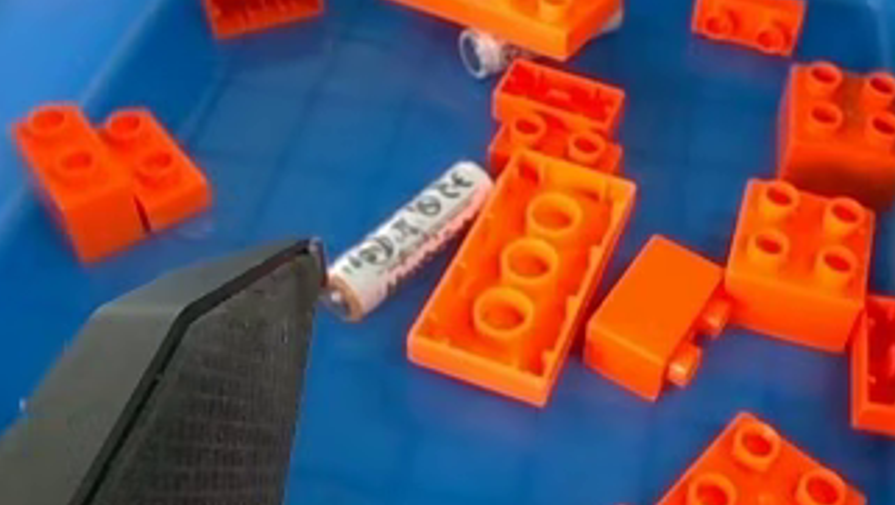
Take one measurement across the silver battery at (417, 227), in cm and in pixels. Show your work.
Real size ≈ 4.5 cm
Edges: (333, 302), (482, 171)
Apparent size = sqrt((482 - 333)^2 + (302 - 171)^2) = 198 px
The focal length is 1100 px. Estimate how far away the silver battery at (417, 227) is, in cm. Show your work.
Depth = focal length * real size / apparent size = 1100 * 4.5 / 198 = 25.0 cm
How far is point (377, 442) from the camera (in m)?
0.216
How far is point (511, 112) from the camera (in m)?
0.271
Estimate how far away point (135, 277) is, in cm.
23.6
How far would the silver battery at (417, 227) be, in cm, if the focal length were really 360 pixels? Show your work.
Depth = focal length * real size / apparent size = 360 * 4.5 / 198 = 8.2 cm
